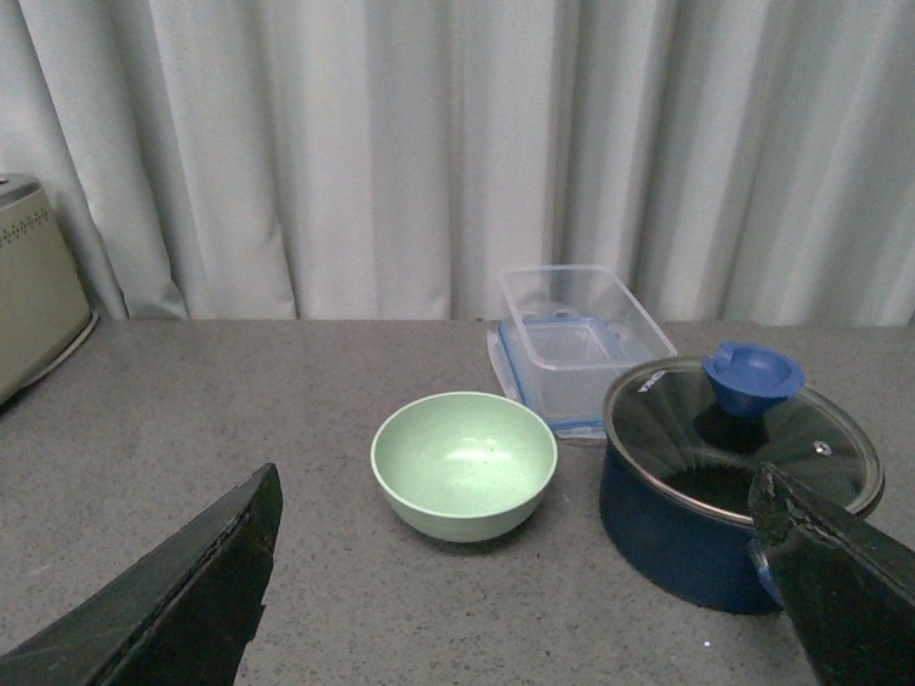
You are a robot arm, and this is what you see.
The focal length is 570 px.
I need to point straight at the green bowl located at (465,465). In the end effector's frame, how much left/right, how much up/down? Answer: The gripper should go 0.1in to the left and 9.5in down.
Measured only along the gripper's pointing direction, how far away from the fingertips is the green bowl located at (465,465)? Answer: About 10.9in along the axis.
